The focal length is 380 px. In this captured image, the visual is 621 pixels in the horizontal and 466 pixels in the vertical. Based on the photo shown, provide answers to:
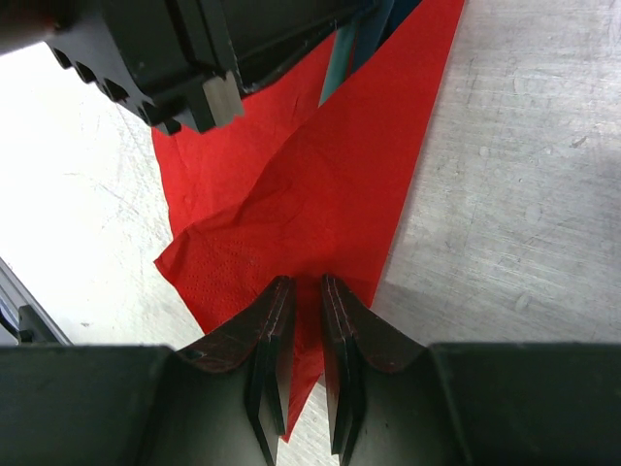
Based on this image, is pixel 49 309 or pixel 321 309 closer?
pixel 321 309

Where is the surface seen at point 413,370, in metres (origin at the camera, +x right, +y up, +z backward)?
(0.011, -0.014, -0.039)

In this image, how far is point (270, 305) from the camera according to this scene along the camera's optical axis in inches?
4.22

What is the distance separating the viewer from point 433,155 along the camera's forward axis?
5.34 inches

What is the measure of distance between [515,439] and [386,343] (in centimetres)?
5.3

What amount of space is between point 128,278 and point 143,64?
0.852 ft

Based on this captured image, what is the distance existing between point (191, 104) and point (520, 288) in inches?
4.42

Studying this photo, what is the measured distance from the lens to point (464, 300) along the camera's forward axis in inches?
5.28

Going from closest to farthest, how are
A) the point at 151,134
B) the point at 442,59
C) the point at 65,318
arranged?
the point at 442,59 → the point at 151,134 → the point at 65,318

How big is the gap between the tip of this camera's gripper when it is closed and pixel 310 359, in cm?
3.3

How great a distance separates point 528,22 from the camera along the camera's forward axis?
0.113 meters

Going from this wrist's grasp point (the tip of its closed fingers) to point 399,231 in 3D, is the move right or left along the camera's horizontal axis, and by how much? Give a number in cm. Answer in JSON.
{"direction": "right", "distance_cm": 3.8}

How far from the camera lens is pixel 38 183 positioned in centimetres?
39.5

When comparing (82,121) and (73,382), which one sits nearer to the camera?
(73,382)

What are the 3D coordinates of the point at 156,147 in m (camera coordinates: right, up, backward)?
(-0.096, 0.054, -0.241)

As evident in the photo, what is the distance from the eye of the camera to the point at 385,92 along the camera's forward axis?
0.130 metres

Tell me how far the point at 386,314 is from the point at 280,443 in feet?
0.343

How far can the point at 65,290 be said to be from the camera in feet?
1.242

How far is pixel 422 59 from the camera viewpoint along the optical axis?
12.6 centimetres

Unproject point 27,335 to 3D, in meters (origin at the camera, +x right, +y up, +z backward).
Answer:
(-0.329, -0.121, -0.442)

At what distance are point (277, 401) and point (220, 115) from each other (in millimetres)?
67

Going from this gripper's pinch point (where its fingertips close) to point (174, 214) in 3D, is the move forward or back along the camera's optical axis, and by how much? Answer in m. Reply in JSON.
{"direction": "forward", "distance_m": 0.087}

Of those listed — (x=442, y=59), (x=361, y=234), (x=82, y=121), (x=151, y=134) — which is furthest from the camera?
(x=82, y=121)

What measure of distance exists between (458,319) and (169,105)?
11.6 centimetres

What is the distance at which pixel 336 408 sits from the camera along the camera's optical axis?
0.324 ft

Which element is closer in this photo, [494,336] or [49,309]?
[494,336]

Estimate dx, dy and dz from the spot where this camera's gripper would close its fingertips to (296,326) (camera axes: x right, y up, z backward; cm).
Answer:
(-0.2, -1.9, -0.3)
